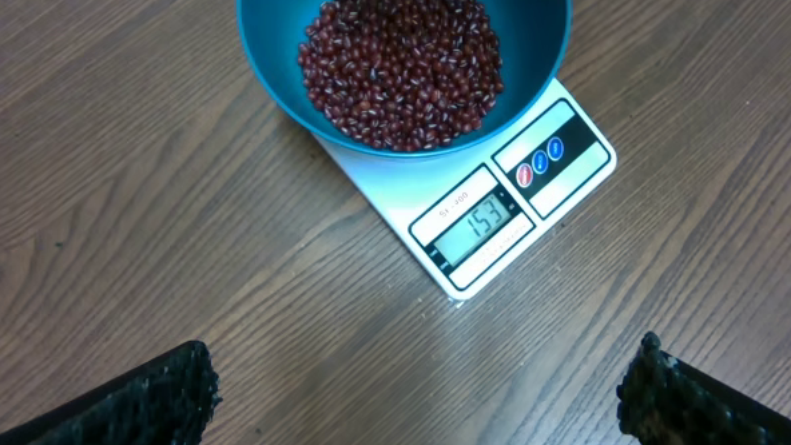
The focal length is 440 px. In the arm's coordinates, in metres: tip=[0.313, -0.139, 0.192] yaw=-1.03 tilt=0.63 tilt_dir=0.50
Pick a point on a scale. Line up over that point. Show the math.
Scale: pixel (513, 206)
Spot straight below the gripper: (416, 316)
Offset right in the image ≈ 0.063 m
Offset up in the image ≈ 0.073 m
Image right, in the arm's axes = (cos(yaw), sin(yaw)) = (cos(-1.03), sin(-1.03)) = (0.515, -0.857)
Image up, in the arm's axes = (-sin(yaw), cos(yaw)) = (0.857, 0.515)
Move = offset right × image right + offset up × image up = 0.063 × (0.515, -0.857) + 0.073 × (0.857, 0.515) = (0.095, -0.016) m
Target = tip + move = (0.313, -0.139) + (0.095, -0.016) = (0.408, -0.155) m
Distance to move = √(0.095² + (-0.016)²) = 0.096 m
Lined up before moving (within 0.02 m)? 0.096 ≥ 0.02, so no
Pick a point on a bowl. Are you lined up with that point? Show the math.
Bowl: pixel (273, 54)
Spot straight below the gripper: (416, 316)
Offset right in the image ≈ -0.080 m
Offset up in the image ≈ 0.143 m
Image right, in the arm's axes = (cos(yaw), sin(yaw)) = (cos(-1.03), sin(-1.03)) = (0.515, -0.857)
Image up, in the arm's axes = (-sin(yaw), cos(yaw)) = (0.857, 0.515)
Move = offset right × image right + offset up × image up = -0.080 × (0.515, -0.857) + 0.143 × (0.857, 0.515) = (0.081, 0.142) m
Target = tip + move = (0.313, -0.139) + (0.081, 0.142) = (0.394, 0.003) m
Distance to move = √(0.081² + 0.142²) = 0.163 m
Lined up (within 0.02 m)? 0.163 ≥ 0.02, so no
